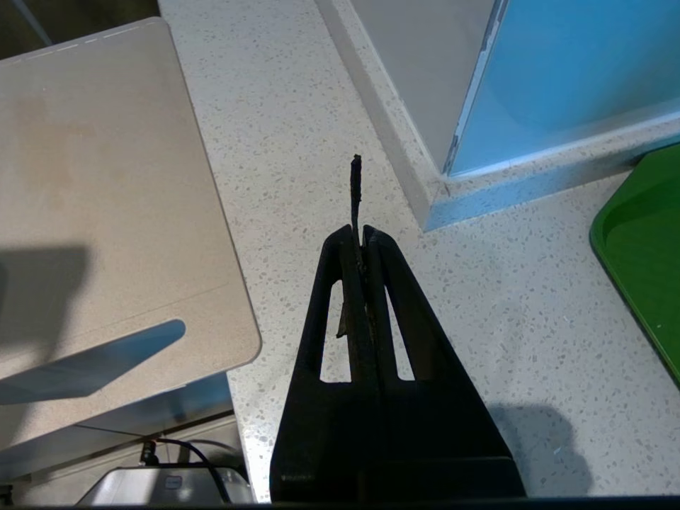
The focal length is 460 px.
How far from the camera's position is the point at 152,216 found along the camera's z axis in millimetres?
379

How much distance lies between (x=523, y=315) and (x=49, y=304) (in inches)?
14.43

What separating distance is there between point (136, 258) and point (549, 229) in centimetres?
33.6

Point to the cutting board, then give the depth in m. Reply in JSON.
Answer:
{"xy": [53, 198], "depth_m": 0.386}

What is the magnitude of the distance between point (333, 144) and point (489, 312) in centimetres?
19.5

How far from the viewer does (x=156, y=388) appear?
0.320 m

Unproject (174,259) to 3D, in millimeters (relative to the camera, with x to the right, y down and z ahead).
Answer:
(-135, 4, 363)

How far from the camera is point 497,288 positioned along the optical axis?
0.352 meters

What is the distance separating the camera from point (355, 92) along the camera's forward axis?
17.11 inches

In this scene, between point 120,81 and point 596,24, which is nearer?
point 596,24

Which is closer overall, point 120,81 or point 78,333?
point 78,333

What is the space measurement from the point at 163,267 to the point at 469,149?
0.820 ft

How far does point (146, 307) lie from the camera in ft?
1.136

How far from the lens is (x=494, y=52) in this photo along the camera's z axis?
23.9 cm

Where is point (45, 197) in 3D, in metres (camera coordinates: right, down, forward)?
(-0.261, -0.051, 0.386)

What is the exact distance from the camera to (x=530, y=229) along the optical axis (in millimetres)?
373

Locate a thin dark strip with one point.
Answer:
(356, 184)

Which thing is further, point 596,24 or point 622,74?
point 622,74

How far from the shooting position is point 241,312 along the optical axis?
1.129ft
